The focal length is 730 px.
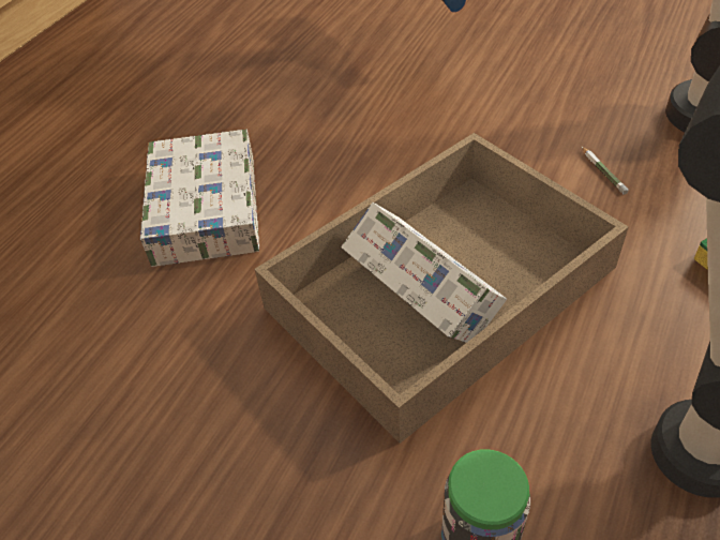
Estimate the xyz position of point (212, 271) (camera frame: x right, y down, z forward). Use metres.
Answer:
(-0.200, 0.002, 0.986)

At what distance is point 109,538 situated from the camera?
2.446ft

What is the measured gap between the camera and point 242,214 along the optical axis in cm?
97.6

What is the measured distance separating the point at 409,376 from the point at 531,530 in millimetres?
217

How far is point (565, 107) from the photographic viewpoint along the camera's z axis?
46.64 inches

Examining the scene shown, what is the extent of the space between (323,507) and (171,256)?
414mm

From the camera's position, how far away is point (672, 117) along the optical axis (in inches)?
44.53

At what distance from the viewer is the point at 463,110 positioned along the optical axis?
1194 millimetres

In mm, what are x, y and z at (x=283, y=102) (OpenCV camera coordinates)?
(-130, -285, 1239)

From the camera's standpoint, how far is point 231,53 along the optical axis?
1.35 meters

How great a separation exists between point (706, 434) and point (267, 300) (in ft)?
1.67

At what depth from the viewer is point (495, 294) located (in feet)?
2.75

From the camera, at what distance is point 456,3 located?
1.16m

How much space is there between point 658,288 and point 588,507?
0.32m

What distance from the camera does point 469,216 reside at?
1025 millimetres

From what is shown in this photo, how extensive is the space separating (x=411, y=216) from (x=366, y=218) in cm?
13.7

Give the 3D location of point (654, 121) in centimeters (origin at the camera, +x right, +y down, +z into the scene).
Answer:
(46.2, -23.3, 114.8)
